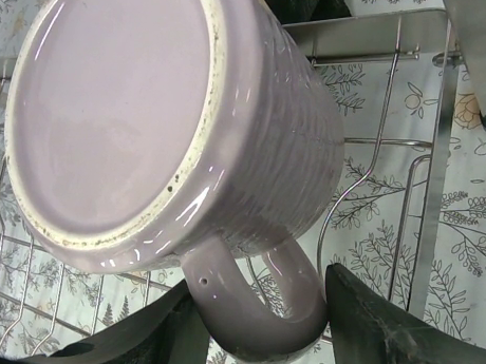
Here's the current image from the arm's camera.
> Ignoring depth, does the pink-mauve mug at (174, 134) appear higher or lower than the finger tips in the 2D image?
Higher
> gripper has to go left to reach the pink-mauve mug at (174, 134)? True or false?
True
